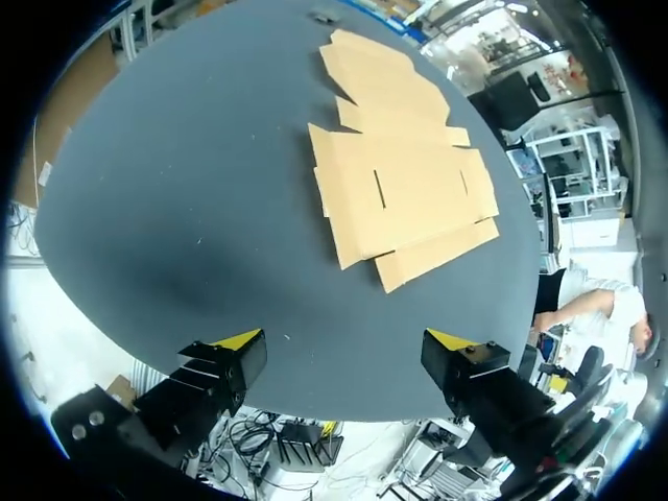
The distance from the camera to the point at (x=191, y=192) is 14.4 centimeters.
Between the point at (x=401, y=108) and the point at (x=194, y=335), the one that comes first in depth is the point at (x=194, y=335).
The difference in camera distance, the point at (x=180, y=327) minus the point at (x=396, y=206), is -10.5 centimeters.
